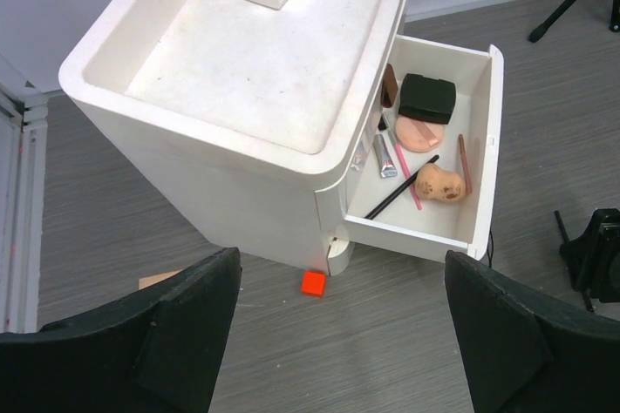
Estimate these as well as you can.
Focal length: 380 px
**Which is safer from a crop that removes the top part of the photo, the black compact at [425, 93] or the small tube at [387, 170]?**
The small tube

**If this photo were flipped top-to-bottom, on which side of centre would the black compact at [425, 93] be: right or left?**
Right

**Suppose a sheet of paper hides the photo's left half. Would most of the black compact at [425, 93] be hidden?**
No

